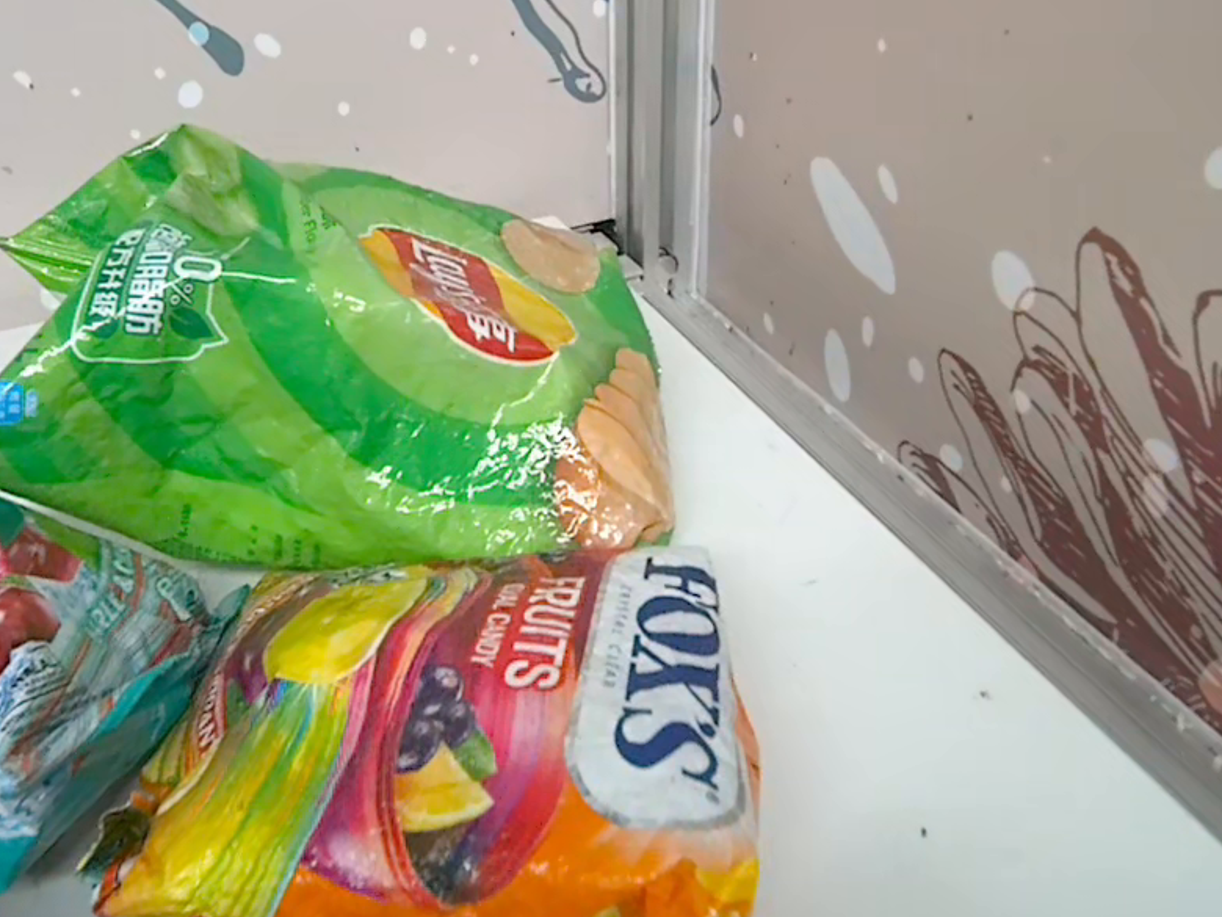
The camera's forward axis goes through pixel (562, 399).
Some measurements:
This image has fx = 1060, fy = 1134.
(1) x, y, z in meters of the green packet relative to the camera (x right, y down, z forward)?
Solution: -0.059, -0.008, 0.272
